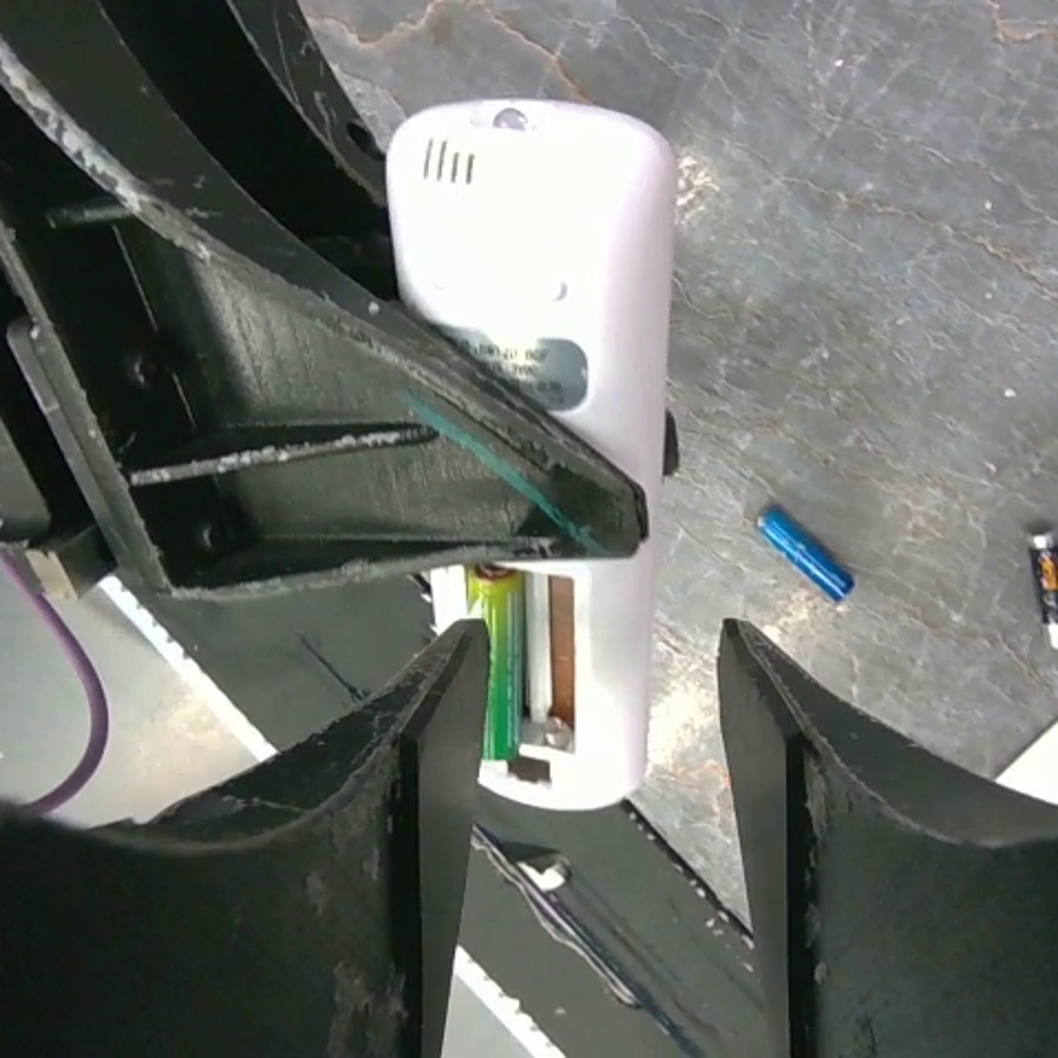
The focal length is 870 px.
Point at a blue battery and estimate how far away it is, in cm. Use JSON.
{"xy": [780, 529], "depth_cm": 31.8}
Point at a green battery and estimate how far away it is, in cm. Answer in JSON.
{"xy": [495, 590], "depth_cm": 16.0}
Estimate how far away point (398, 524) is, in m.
0.147
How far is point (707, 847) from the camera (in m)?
0.365
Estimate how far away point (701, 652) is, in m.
0.346
